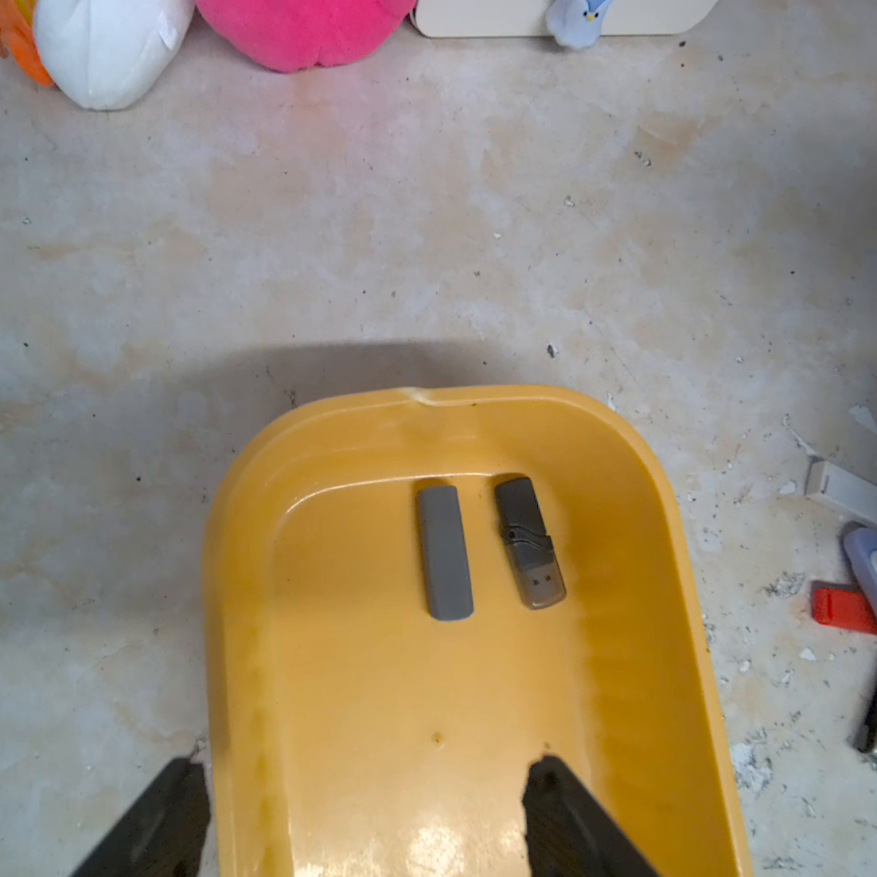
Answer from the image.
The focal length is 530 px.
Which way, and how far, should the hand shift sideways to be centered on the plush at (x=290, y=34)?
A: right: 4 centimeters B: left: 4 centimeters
B
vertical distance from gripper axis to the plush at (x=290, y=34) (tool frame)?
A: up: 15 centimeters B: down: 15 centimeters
A
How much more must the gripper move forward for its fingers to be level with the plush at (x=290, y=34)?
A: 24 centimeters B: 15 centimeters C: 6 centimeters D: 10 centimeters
A
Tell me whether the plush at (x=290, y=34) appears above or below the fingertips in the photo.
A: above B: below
A
